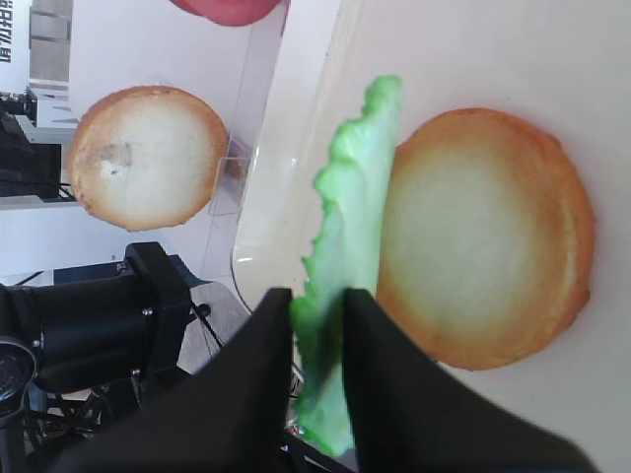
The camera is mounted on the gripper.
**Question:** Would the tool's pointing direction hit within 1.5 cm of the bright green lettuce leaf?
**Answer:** No

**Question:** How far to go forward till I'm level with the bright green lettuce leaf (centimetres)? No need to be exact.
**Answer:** 1 cm

